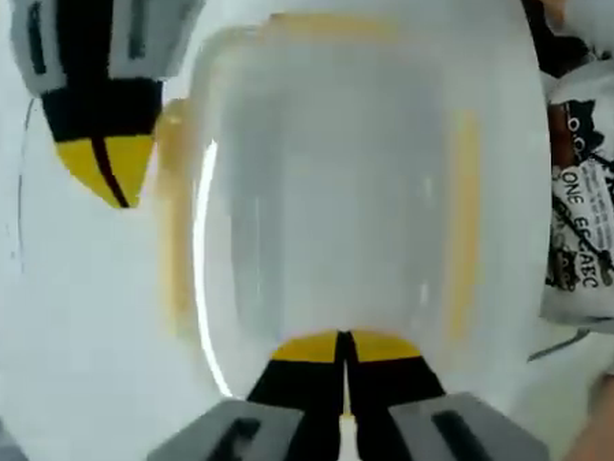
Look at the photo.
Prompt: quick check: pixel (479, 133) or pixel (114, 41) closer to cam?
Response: pixel (114, 41)

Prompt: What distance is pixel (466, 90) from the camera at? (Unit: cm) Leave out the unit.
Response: 17

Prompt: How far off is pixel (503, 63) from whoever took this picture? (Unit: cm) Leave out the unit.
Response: 17

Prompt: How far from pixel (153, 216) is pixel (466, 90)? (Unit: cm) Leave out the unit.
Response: 25

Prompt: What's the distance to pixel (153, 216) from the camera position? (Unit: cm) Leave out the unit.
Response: 19

